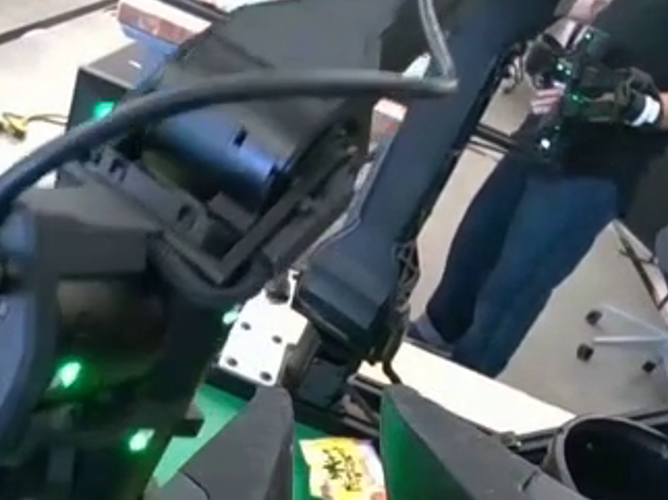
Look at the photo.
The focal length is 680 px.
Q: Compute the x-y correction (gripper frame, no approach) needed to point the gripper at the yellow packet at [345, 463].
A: 3.7 centimeters right and 24.1 centimeters down.
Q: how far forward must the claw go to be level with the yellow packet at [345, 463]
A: 35.2 centimeters.
